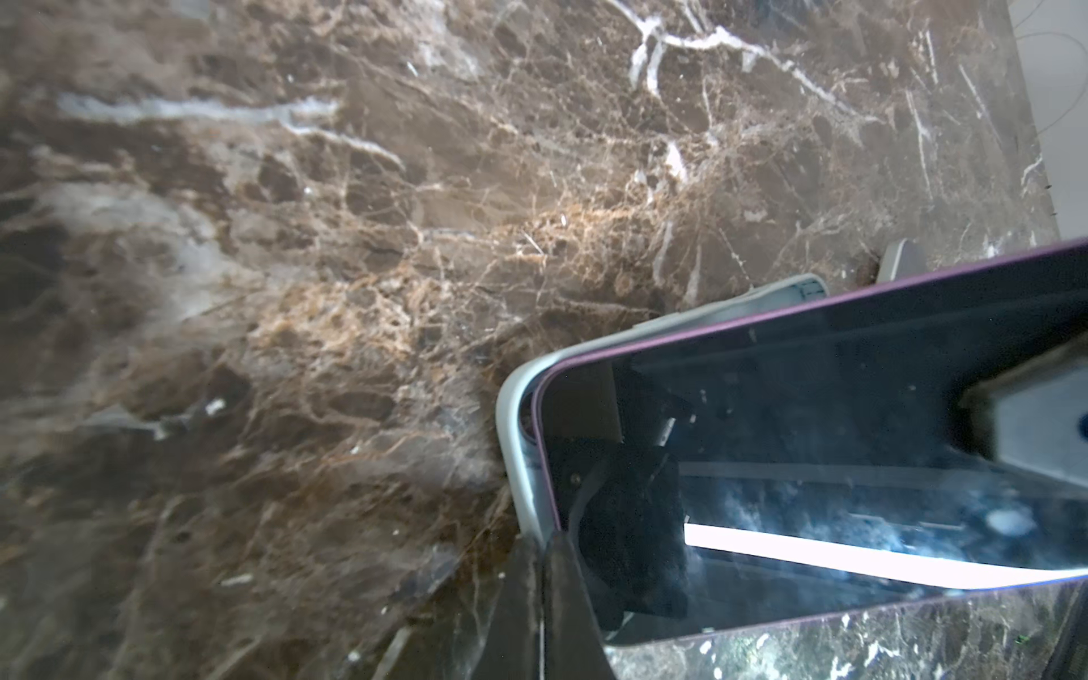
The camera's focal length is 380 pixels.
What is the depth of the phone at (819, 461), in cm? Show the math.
Real size: about 7.1 cm
Edges: (796, 304), (842, 610)
Size in pixels = sqrt((842 - 796)^2 + (610 - 304)^2) = 309 px
Distance from the camera = focal length * real size / size in pixels = 380 * 7.1 / 309 = 8.7 cm
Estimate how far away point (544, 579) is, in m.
0.082
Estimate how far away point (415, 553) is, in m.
0.090
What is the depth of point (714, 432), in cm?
9.4
